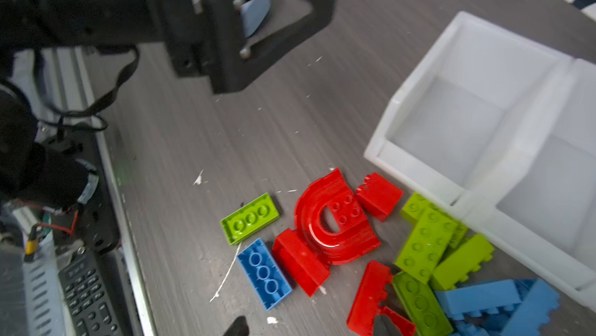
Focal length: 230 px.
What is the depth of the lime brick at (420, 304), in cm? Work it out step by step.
Physical size ~ 3.2 cm
Opposite edges: (407, 312), (435, 297)
Size in the image = sqrt((435 - 407)**2 + (312 - 297)**2) = 32 px
Depth = focal length * physical size / size in the image = 230 * 3.2 / 32 = 23.0 cm
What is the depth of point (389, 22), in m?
0.38
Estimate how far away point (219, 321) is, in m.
0.26
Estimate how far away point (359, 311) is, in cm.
21.9
